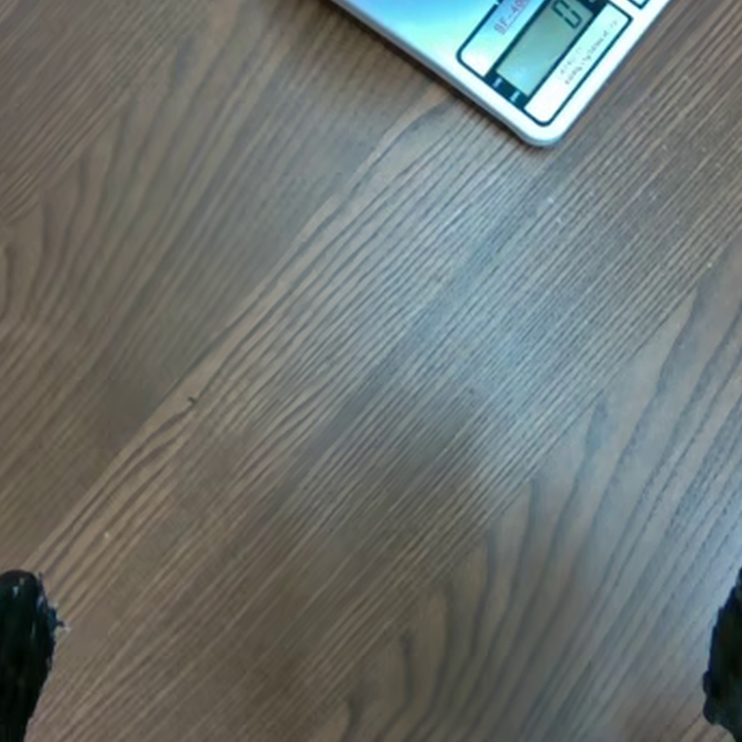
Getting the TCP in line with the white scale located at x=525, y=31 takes 2.5 inches right and 2.6 inches up.
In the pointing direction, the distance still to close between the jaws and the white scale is 11.6 inches.
